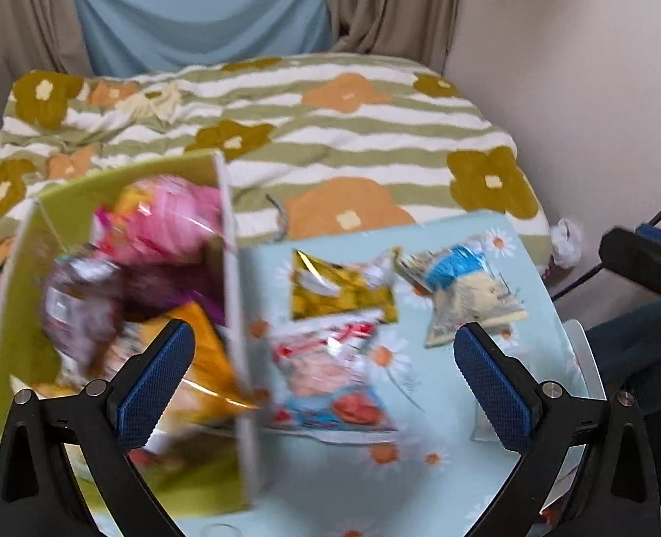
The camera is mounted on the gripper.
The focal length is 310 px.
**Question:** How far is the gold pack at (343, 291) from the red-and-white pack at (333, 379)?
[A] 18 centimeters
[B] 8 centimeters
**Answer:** B

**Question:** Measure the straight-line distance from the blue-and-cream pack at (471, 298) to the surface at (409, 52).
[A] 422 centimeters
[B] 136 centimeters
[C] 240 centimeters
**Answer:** B

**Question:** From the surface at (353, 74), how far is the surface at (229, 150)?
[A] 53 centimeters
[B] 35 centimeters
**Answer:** A

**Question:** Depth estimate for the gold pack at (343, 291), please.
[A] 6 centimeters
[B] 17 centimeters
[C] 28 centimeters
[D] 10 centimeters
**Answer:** C

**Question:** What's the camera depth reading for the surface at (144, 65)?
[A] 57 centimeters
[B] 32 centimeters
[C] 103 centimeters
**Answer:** C

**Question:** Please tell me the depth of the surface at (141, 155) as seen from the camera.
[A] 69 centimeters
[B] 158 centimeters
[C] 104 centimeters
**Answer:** A

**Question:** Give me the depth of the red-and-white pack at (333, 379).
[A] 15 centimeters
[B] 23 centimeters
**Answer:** B

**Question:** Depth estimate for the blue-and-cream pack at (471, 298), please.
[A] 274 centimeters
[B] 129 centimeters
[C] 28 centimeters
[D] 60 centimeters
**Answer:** C

